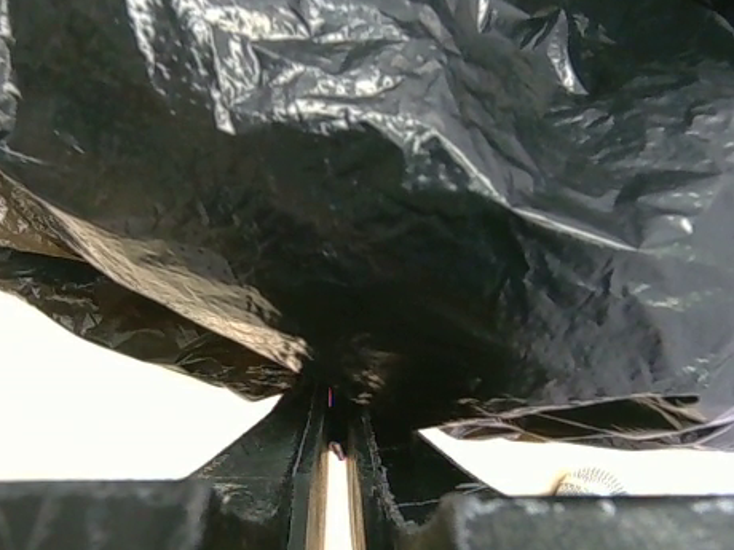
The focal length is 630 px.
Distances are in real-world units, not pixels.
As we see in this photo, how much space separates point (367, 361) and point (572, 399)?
0.033 metres

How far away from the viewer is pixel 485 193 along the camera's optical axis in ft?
0.284

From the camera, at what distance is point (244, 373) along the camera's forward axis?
132mm

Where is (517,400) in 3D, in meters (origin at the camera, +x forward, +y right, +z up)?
(0.101, 0.024, -0.020)

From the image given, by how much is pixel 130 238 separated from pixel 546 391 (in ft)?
0.222

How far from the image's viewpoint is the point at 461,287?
0.091 metres

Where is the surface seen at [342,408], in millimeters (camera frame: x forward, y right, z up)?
(112, -5, -24)

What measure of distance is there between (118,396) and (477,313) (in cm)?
29.1

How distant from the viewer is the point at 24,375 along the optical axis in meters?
0.312

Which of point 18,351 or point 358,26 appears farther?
point 18,351

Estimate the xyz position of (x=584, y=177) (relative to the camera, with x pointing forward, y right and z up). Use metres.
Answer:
(0.094, 0.032, 0.014)

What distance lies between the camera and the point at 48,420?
314 mm

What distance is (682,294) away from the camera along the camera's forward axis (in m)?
0.093

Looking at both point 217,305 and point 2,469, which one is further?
point 2,469

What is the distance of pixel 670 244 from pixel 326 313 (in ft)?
0.168

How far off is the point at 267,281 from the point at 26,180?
38 millimetres

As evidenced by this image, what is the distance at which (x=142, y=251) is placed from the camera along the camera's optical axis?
0.308 feet

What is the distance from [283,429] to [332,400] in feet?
0.053

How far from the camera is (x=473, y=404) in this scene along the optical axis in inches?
4.11

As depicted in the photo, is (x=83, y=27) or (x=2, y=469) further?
(x=2, y=469)

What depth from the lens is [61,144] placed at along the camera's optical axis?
3.48 inches
